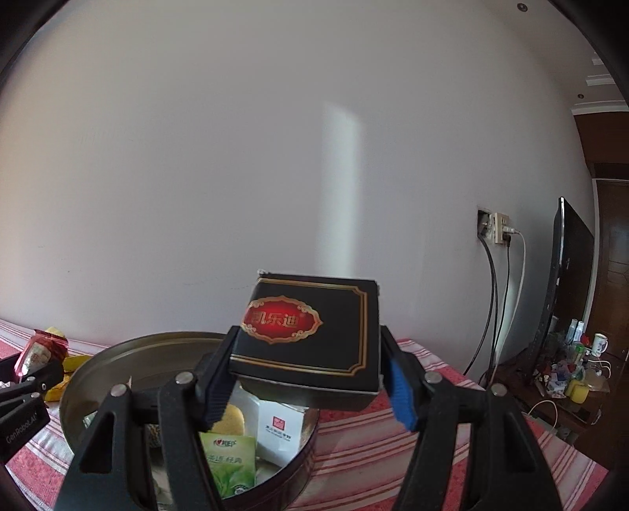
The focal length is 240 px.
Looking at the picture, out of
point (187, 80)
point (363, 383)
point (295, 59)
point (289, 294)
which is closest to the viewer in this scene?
point (363, 383)

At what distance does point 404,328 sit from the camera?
471 mm

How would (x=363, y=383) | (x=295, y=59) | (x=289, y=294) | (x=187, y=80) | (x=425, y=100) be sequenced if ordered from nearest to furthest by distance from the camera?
(x=363, y=383) < (x=289, y=294) < (x=187, y=80) < (x=295, y=59) < (x=425, y=100)

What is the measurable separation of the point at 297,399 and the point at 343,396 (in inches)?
0.86

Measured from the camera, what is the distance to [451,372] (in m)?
0.339

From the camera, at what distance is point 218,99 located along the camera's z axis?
0.299m

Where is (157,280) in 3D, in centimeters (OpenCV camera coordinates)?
(-23.3, 2.0, 32.2)

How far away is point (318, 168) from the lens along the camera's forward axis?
367 mm

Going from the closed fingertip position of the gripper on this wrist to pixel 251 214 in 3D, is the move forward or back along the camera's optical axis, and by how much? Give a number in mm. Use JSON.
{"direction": "forward", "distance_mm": 220}

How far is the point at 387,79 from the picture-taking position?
0.375 m

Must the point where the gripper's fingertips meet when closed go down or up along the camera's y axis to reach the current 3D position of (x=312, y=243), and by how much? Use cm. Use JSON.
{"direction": "up", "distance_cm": 7.3}

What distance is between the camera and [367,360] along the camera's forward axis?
0.089m

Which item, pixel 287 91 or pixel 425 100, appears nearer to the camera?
pixel 287 91

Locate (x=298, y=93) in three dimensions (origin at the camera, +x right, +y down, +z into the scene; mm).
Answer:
(-16, -294, 334)

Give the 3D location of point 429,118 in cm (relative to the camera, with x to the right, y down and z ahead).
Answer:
(26.9, -33.2, 41.7)

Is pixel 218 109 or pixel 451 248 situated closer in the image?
pixel 218 109

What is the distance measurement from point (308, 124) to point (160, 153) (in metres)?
0.242

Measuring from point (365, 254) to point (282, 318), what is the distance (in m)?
0.335

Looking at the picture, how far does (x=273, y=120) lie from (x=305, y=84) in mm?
97

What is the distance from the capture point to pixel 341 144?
0.371 metres

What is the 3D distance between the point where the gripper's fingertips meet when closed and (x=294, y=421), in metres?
0.075

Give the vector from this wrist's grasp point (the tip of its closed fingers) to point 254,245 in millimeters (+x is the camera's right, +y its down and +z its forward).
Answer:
(-82, -68, 229)

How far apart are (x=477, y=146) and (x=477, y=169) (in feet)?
0.237

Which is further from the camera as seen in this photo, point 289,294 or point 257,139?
point 257,139

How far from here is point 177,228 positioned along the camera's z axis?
12.61 inches

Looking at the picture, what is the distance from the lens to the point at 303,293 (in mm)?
111

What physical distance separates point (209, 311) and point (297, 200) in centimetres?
22.1
